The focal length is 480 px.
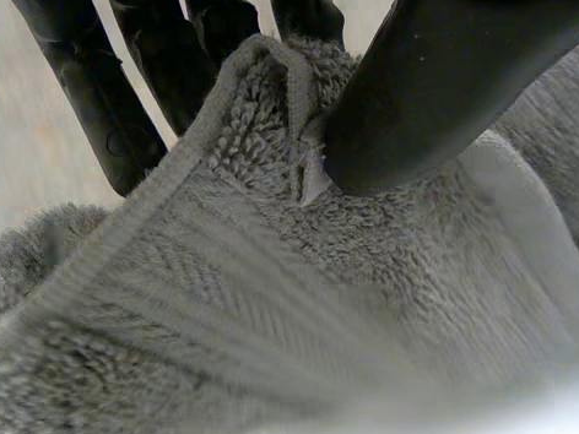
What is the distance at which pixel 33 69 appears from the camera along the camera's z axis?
1.852 ft

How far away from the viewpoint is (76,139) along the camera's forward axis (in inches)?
23.85

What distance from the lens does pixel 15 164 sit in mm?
588

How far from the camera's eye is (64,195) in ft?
2.036

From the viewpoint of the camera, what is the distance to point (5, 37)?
1.785 feet

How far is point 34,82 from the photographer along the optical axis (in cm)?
56.9
